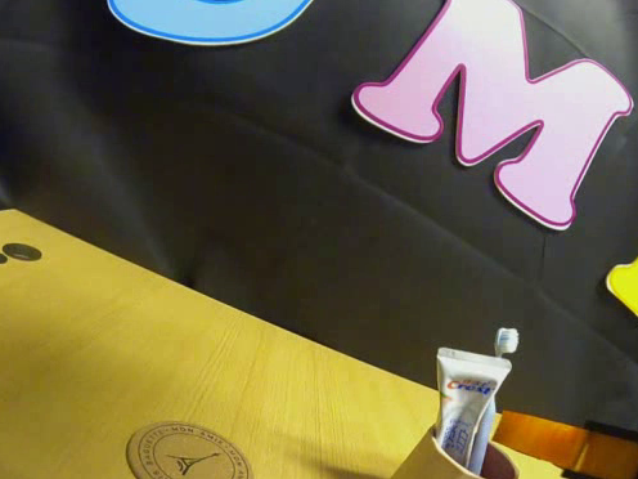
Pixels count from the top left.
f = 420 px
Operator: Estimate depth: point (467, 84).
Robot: ~48.3 cm
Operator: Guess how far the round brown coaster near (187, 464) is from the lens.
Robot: ~22.0 cm
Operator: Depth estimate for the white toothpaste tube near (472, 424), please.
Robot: ~22.8 cm
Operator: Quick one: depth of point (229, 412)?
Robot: ~31.4 cm
